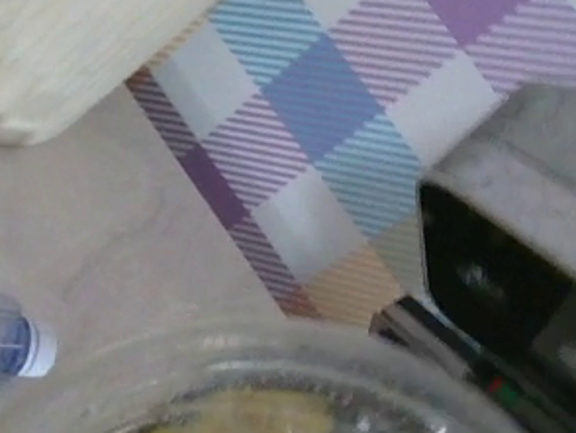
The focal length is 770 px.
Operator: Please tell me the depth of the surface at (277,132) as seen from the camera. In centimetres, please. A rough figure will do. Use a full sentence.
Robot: The range from the camera to the surface at (277,132) is 74 centimetres.
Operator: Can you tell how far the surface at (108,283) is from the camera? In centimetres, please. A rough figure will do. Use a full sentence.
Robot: The distance from the camera to the surface at (108,283) is 56 centimetres.
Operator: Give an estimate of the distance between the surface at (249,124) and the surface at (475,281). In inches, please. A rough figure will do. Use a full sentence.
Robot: As the crow flies, the surface at (249,124) to the surface at (475,281) is 25 inches.
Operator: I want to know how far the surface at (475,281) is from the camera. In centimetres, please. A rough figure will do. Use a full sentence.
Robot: The distance from the camera to the surface at (475,281) is 12 centimetres.
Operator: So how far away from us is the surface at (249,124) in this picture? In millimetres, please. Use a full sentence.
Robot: The camera sees the surface at (249,124) at a depth of 746 millimetres.
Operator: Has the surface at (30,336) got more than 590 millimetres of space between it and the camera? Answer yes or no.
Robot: No.
